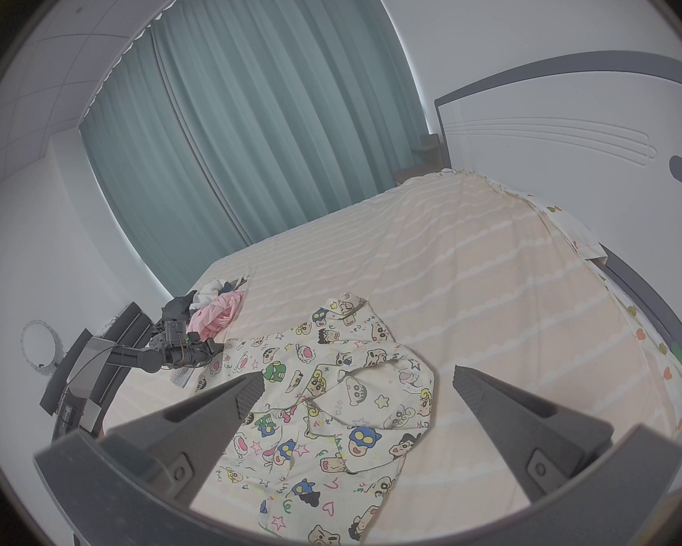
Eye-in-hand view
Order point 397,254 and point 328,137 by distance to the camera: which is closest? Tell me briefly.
Point 397,254 is in front.

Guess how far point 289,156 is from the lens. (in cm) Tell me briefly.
I'd estimate 136 cm.

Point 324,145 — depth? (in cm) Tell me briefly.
Close to 130 cm.

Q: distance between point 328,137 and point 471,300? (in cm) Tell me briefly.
They're about 143 cm apart.

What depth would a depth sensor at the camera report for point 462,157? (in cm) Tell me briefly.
Estimated at 85 cm.

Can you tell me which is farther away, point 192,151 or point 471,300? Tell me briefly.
Point 192,151 is the farther one.

